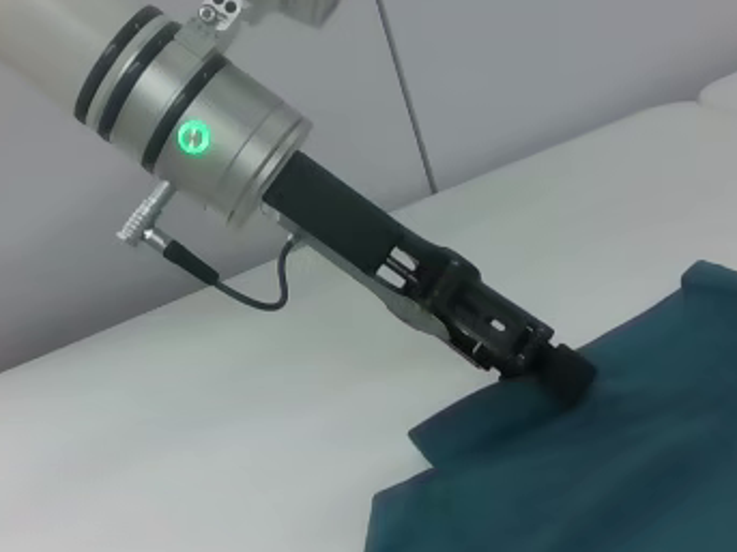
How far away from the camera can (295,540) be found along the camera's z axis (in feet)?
1.821

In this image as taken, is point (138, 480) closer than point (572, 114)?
Yes

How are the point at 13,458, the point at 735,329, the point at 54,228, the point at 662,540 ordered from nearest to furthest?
the point at 662,540, the point at 735,329, the point at 13,458, the point at 54,228

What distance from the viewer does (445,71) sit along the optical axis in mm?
934

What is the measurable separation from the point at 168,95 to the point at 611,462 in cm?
22.6

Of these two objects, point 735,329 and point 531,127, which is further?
point 531,127

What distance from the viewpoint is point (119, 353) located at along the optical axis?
0.825 meters

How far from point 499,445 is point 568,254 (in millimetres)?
221

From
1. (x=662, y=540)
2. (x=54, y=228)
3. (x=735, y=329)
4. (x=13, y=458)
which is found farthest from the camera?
(x=54, y=228)

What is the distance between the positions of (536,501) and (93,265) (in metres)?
0.459

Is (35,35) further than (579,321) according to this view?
No

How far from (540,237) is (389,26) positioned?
0.213m

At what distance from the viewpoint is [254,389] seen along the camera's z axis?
71.2 cm

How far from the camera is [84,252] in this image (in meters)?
0.879

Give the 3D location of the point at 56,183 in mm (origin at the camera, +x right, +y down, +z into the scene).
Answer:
(-207, -61, 856)

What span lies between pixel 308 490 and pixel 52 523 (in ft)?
0.450

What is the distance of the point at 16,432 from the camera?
751mm

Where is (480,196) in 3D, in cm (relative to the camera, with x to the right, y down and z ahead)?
(7.6, -5.4, 89.3)

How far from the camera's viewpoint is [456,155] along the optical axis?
0.957 m

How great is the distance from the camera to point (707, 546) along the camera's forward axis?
0.456 metres

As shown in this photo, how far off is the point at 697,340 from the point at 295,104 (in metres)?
0.392

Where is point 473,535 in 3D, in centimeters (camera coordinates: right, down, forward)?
(4.1, 10.1, 50.9)

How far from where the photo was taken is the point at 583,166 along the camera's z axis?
0.883 m
